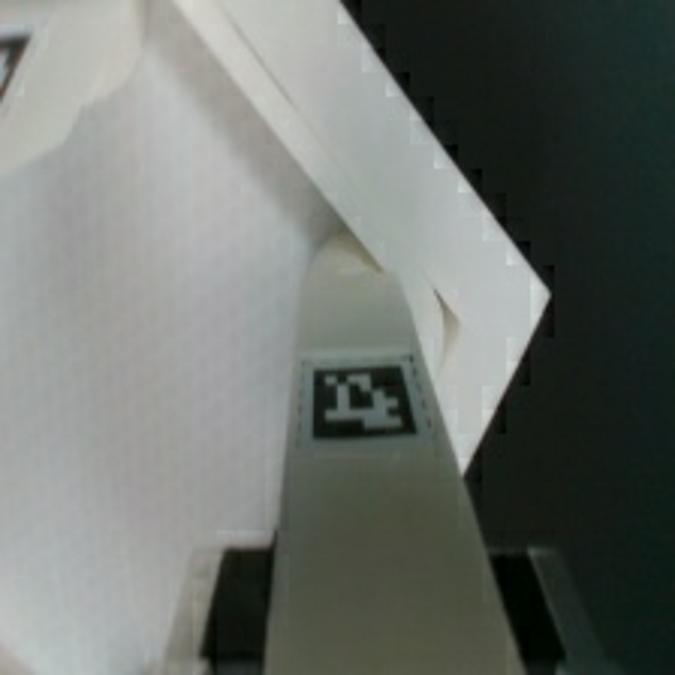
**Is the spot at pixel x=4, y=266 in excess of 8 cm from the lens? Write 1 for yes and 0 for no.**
1

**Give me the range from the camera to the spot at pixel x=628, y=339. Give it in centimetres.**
around 18.6 cm

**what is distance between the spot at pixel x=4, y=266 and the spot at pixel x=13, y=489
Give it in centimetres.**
around 5.3 cm

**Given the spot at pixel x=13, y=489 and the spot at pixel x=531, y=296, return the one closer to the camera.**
the spot at pixel x=531, y=296

